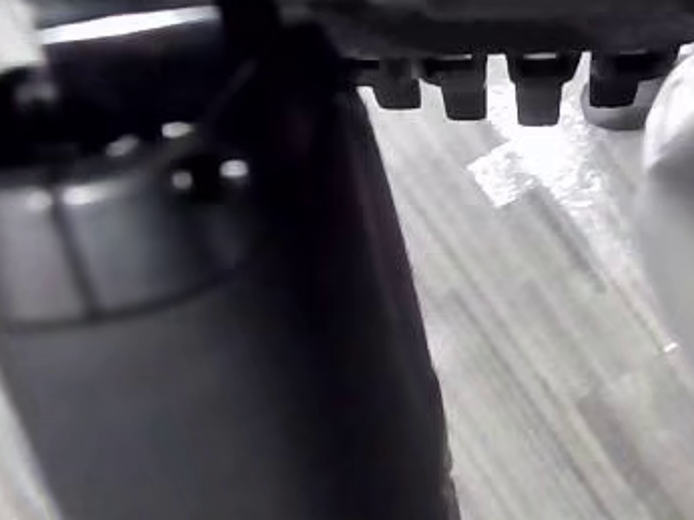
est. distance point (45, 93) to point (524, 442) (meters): 0.779
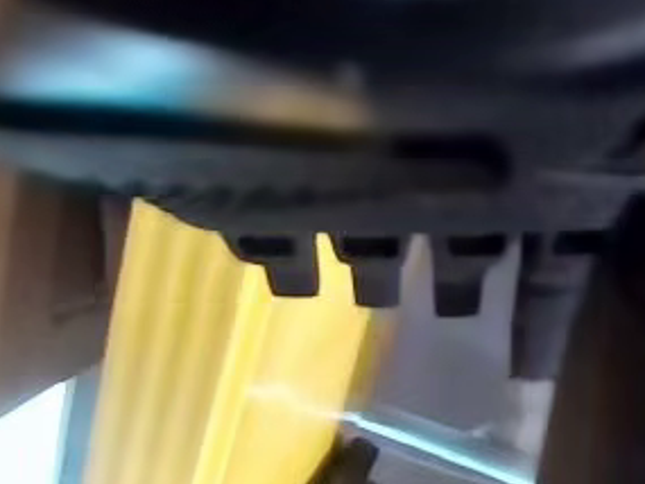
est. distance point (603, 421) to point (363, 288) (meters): 0.065
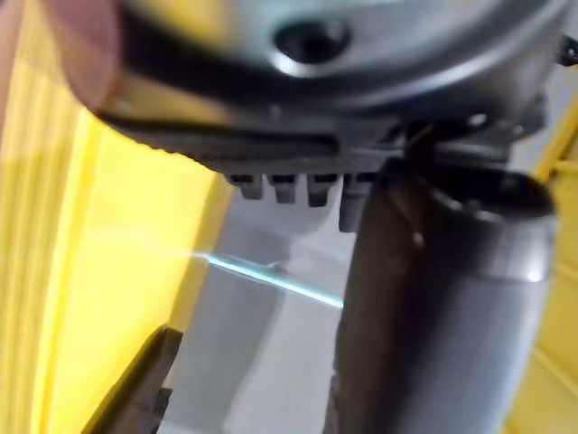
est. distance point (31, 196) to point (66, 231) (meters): 0.026
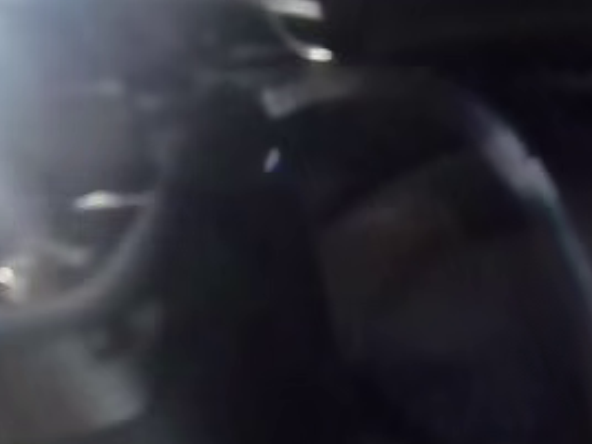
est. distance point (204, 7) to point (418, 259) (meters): 0.030
